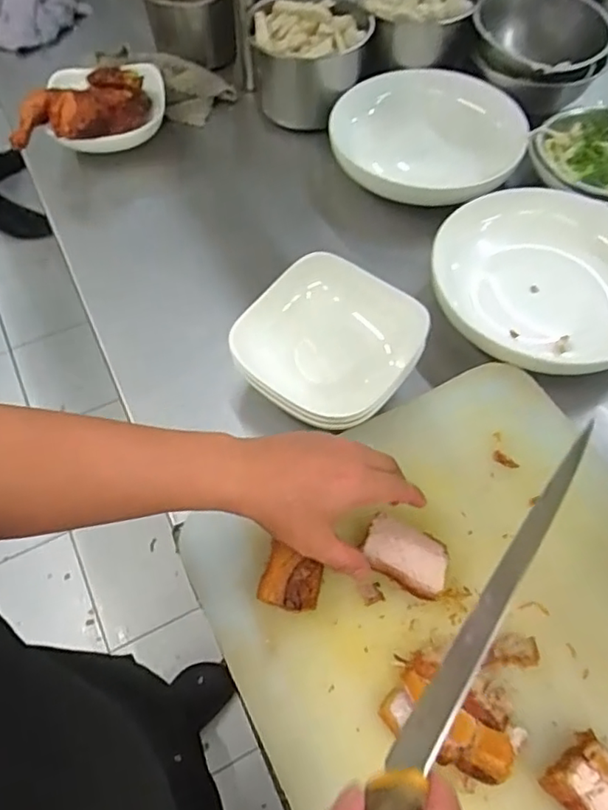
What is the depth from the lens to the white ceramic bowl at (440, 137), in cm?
74.0
